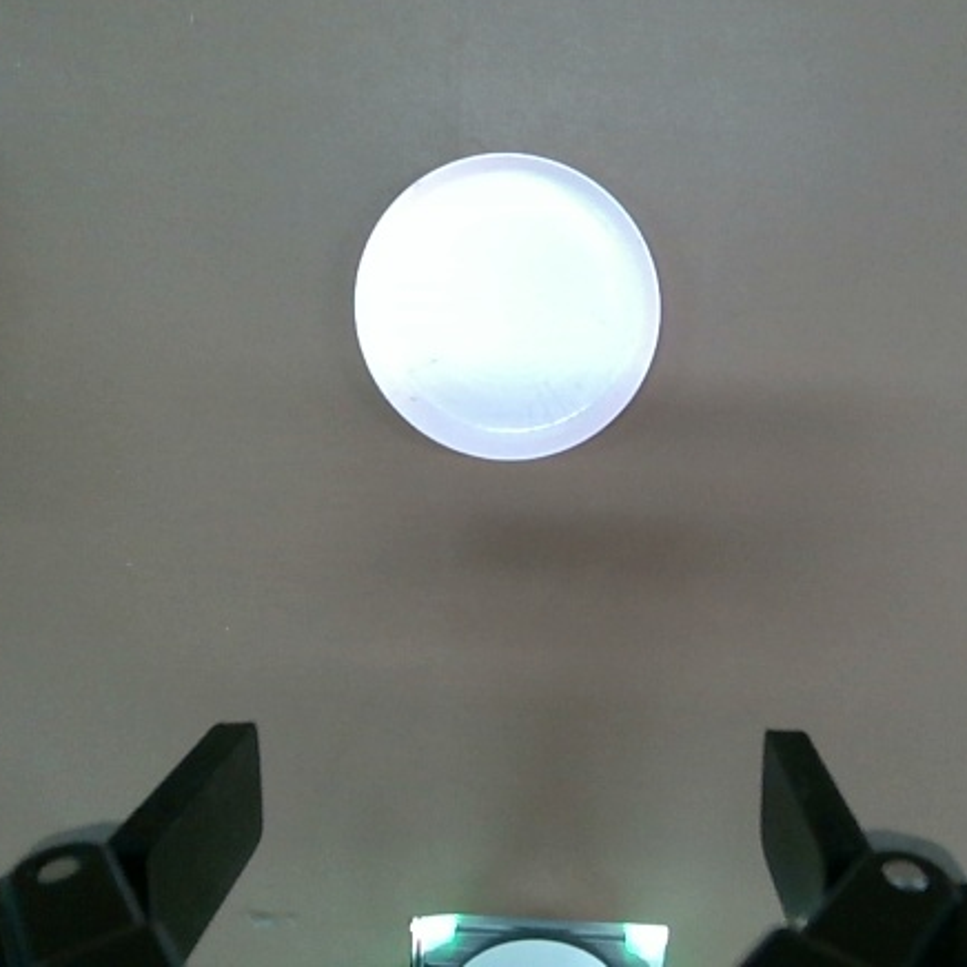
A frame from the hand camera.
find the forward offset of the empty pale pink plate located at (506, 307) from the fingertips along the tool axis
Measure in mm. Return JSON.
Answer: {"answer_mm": 381}
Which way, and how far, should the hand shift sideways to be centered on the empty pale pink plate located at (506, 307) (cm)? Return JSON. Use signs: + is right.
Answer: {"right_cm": -2.8}
